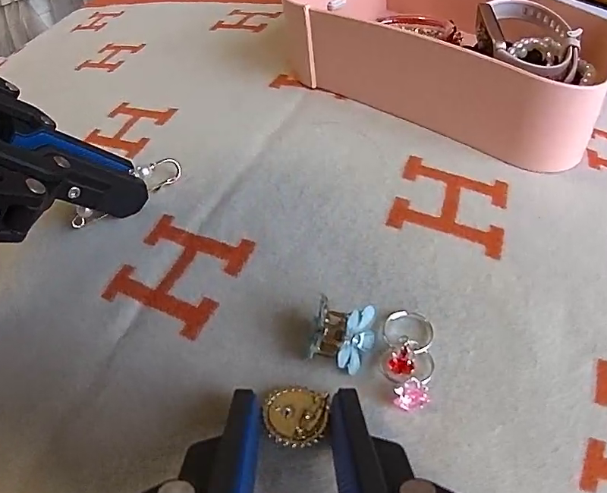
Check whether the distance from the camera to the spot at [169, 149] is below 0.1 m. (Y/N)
N.

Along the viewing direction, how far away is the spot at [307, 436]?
0.12 m.

